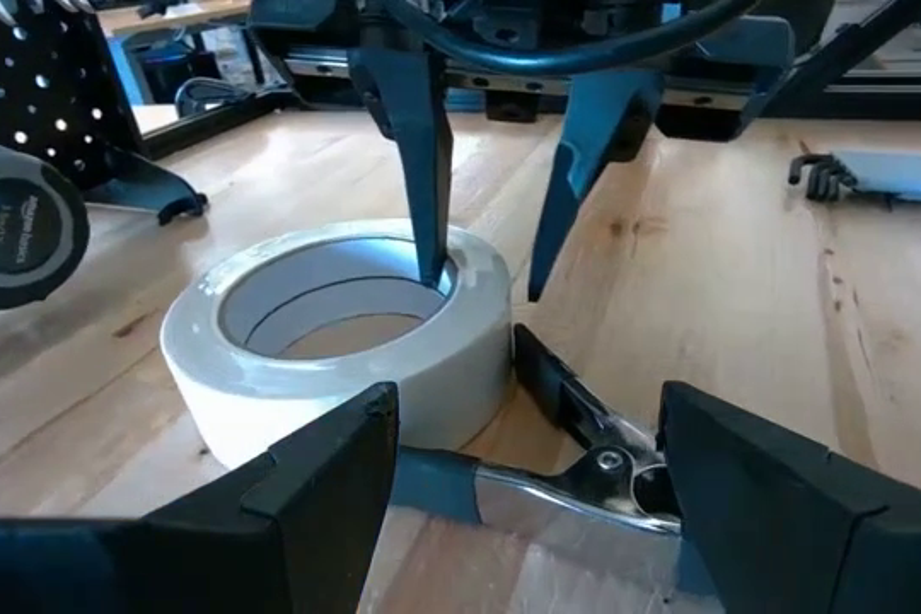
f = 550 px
Operator: State the gripper-frame displacement from the fingertips to the pliers @ column 592, row 469.
A. right 0.6 inches, down 1.1 inches, forward 0.7 inches
B. right 0.6 inches, up 1.1 inches, forward 0.7 inches
Robot: A
